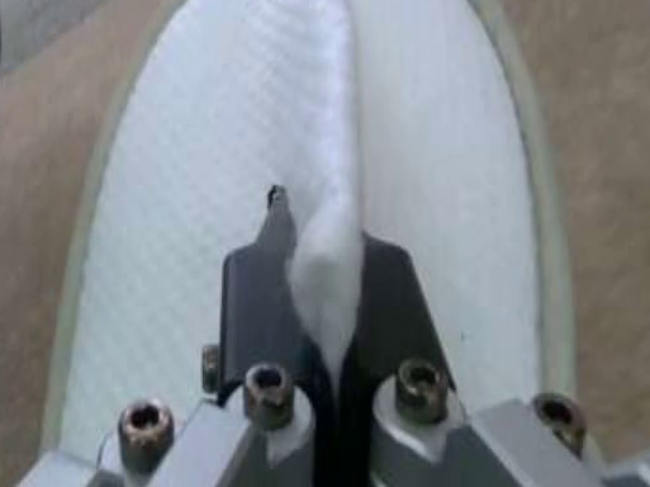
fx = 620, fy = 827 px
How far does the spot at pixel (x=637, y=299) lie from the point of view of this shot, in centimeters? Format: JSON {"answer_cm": 27.8}
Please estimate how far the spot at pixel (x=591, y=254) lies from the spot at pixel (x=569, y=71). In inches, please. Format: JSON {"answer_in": 4.6}
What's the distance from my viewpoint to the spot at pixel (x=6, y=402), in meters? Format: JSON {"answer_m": 0.304}
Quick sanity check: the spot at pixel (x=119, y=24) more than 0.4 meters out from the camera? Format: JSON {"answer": true}
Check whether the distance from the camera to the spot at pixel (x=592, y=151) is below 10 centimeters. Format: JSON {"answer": false}
